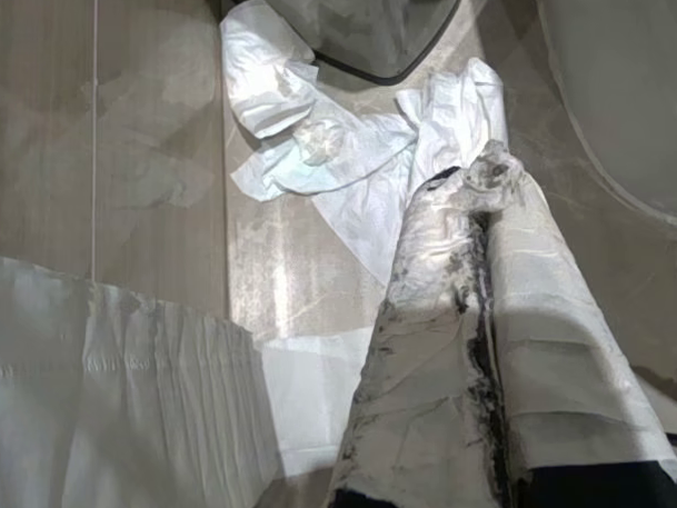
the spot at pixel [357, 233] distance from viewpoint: 719 mm
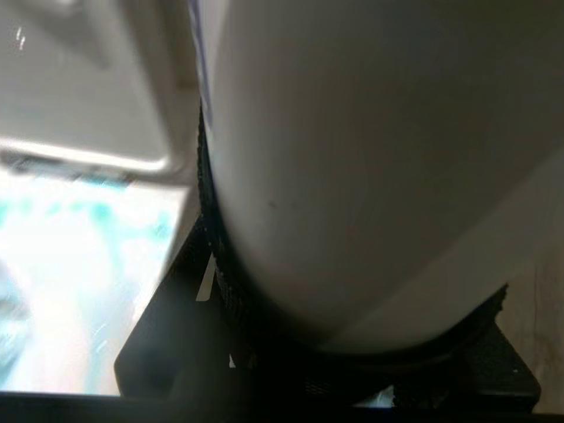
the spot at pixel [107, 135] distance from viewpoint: 258 mm
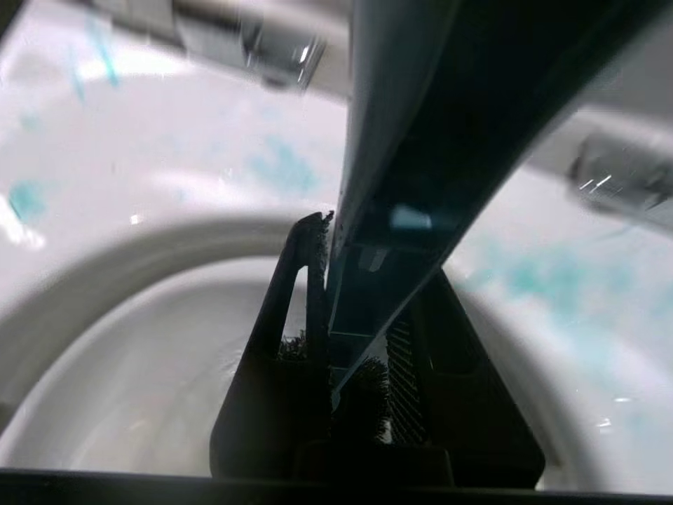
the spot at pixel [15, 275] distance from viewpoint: 176 mm
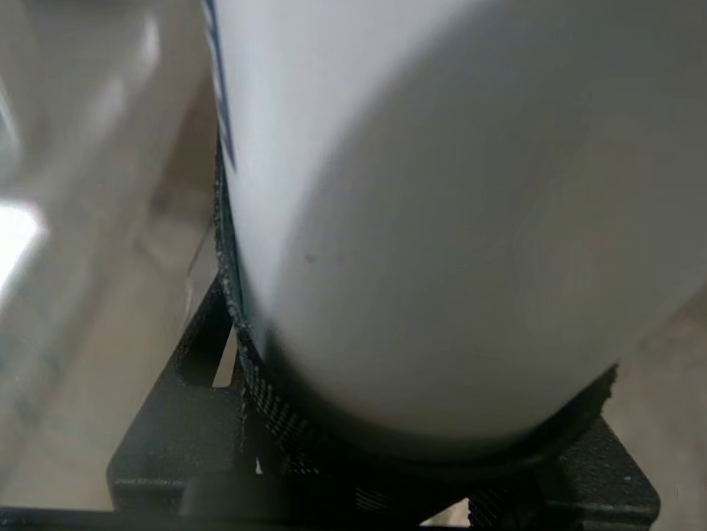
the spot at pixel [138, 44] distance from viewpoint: 180 mm
